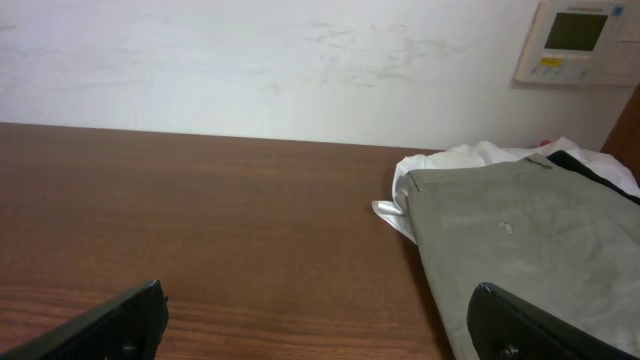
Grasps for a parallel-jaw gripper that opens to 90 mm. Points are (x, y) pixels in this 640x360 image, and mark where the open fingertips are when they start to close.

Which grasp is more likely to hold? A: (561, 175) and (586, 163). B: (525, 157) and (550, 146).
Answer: A

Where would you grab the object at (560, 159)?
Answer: [[549, 152], [598, 180]]

